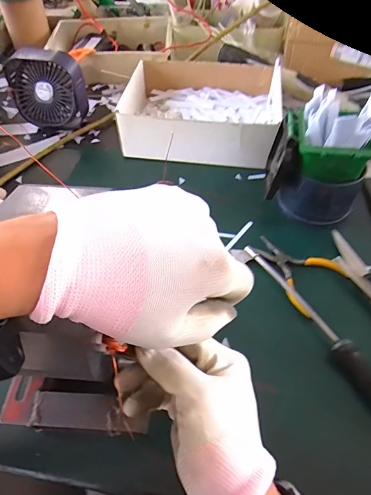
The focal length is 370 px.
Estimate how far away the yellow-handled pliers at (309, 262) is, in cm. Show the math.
Edge pixels: (260, 236), (348, 279)
Physical size across the line of sight ≈ 12.0 cm
Apparent size = √((348 - 260)² + (279 - 236)²) = 98 px
Distance = focal length · physical size / apparent size = 370 · 12.0 / 98 = 45.3 cm
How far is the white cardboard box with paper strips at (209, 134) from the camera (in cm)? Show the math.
Edge pixels: (117, 107), (282, 118)
Physical size across the line of sight ≈ 27.1 cm
Apparent size = √((282 - 117)² + (118 - 107)²) = 165 px
Distance = focal length · physical size / apparent size = 370 · 27.1 / 165 = 60.8 cm
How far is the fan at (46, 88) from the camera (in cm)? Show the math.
Edge pixels: (9, 87), (85, 87)
Physical size across the line of sight ≈ 12.8 cm
Apparent size = 85 - 9 = 76 px
Distance = focal length · physical size / apparent size = 370 · 12.8 / 76 = 62.3 cm
